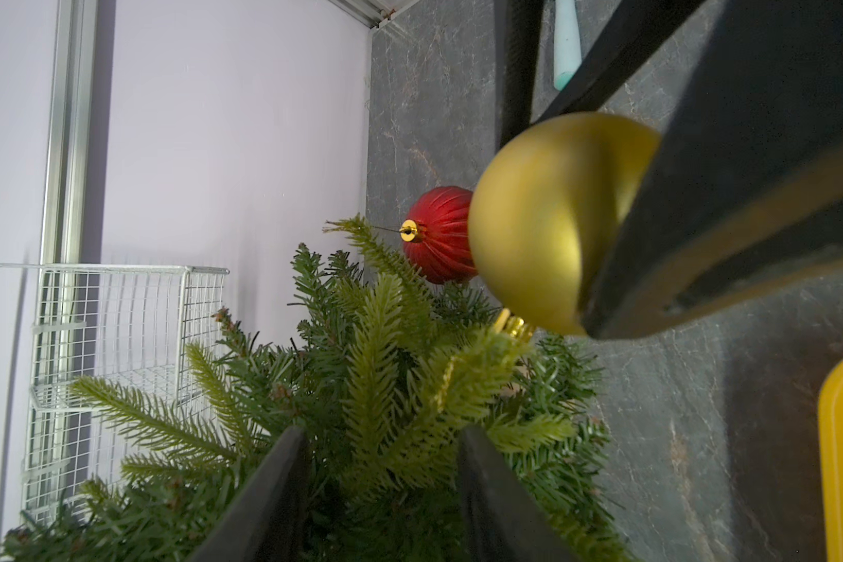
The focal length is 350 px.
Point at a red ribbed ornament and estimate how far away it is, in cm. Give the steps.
Location: (438, 244)
Edges: (434, 188), (440, 283)
Size in pixels = sqrt((440 - 434)^2 + (283 - 188)^2) = 95 px
True size ≈ 5.3 cm
Depth = focal length * true size / size in pixels = 350 * 5.3 / 95 = 19.5 cm
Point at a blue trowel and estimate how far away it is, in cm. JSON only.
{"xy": [566, 25], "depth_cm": 35.6}
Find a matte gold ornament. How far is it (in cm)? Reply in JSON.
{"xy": [541, 223], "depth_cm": 7.8}
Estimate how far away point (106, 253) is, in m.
0.389
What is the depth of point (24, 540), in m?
0.121
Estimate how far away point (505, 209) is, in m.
0.084
